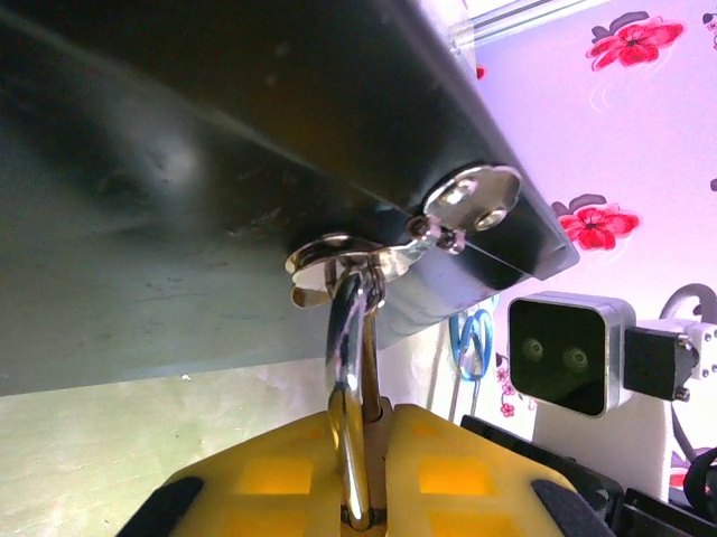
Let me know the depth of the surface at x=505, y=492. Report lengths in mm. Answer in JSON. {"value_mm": 62}
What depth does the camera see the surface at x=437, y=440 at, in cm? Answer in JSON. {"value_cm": 8}
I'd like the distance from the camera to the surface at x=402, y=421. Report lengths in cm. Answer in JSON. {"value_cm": 8}
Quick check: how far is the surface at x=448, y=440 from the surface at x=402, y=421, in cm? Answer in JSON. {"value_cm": 1}
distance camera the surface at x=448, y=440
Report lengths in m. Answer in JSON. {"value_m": 0.08}
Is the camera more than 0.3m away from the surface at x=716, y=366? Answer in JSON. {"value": false}
